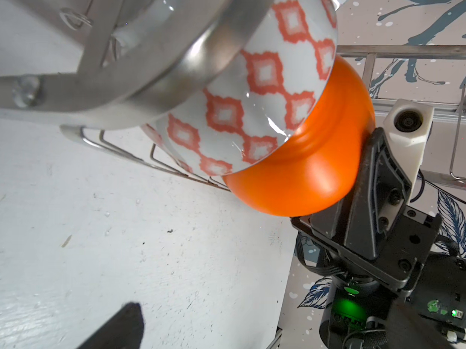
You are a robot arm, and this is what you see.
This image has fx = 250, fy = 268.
camera view, up or down, to get the fingers pointed at the orange-and-white patterned bowl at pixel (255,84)
=> Go up to aim at the orange-and-white patterned bowl.
How much approach distance remains between the fingertips and the orange-and-white patterned bowl?
=> It's 0.034 meters.
